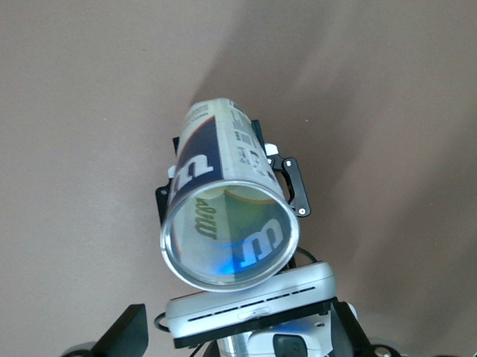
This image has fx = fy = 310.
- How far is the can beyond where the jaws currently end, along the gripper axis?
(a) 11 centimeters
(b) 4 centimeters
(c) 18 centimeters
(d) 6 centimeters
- d
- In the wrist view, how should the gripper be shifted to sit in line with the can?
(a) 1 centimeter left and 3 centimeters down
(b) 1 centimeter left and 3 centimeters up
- b
